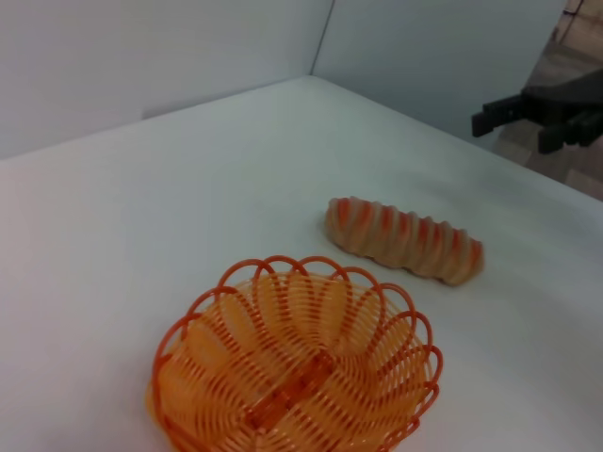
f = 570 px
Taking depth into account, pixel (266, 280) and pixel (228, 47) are forty centimetres apart.
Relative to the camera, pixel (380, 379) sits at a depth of thirty-four centimetres.
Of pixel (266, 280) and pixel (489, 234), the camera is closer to pixel (266, 280).
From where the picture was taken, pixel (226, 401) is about thirty centimetres away.
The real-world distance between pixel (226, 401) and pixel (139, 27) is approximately thirty-six centimetres.
